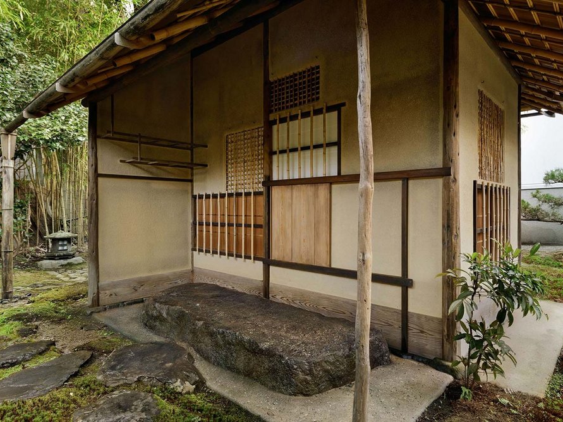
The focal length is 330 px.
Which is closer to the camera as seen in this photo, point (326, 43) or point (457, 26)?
point (457, 26)

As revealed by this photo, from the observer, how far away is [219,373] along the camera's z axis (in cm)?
275

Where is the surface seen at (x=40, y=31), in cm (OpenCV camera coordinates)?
(-517, -386, 685)

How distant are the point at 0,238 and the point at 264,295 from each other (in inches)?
276

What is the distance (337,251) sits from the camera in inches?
137

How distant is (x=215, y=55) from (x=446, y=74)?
3525mm

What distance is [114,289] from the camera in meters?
4.51

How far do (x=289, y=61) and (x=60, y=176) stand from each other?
7153mm

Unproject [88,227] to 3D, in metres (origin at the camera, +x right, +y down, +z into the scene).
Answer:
(-2.60, 0.22, 4.33)

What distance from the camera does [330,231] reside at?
11.6 ft

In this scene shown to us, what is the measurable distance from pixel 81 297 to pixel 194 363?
3.06 metres

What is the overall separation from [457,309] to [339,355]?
115cm

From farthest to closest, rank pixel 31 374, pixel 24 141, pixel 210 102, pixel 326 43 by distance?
pixel 24 141 > pixel 210 102 > pixel 326 43 > pixel 31 374

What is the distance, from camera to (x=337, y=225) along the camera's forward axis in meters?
3.49

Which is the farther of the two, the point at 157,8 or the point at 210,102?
the point at 210,102

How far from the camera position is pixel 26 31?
22.7 feet

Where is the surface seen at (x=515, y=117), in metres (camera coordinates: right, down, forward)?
(3.36, -1.35, 4.79)

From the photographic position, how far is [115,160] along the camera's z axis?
458 centimetres

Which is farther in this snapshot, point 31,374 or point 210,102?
point 210,102

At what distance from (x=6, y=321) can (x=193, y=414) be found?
3228 mm

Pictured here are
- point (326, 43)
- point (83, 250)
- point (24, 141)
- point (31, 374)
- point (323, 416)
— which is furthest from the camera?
point (83, 250)

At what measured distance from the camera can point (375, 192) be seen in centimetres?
320

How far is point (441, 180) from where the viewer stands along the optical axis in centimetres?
283
